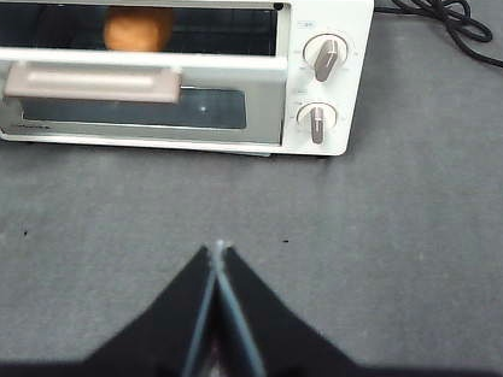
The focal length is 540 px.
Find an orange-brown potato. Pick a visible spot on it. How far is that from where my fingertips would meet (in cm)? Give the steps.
Where the fingertips would meet: pixel (225, 284), depth ≈ 12.3 cm
Orange-brown potato: pixel (132, 28), depth ≈ 48.1 cm
Ahead = object depth − fingertip depth = 48.1 − 12.3 = 35.8 cm
Right of the fingertips ≈ -7.9 cm
Down from the fingertips ≈ -14.1 cm
Straight-line distance = √(ahead² + right² + down²) = √(35.8² + (-7.9)² + (-14.1)²) = 39.3 cm
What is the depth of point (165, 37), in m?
0.505
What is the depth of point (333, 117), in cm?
50.5
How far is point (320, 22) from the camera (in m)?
0.434
